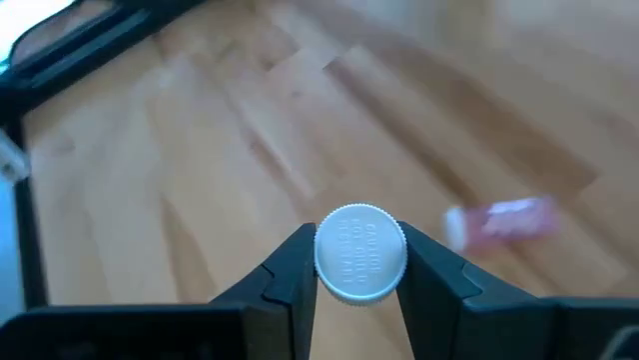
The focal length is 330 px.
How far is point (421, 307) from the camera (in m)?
0.077
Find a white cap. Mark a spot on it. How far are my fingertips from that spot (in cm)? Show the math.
Where the fingertips would meet: pixel (357, 236), depth ≈ 10.9 cm
White cap: pixel (360, 253), depth ≈ 8.8 cm
Ahead = object depth − fingertip depth = 8.8 − 10.9 = -2.1 cm
Right of the fingertips ≈ -0.1 cm
Down from the fingertips ≈ 0.1 cm
Distance = √(ahead² + right² + down²) = √((-2.1)² + (-0.1)² + 0.1²) = 2.1 cm
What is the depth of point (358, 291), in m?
0.084
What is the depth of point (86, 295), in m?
0.271
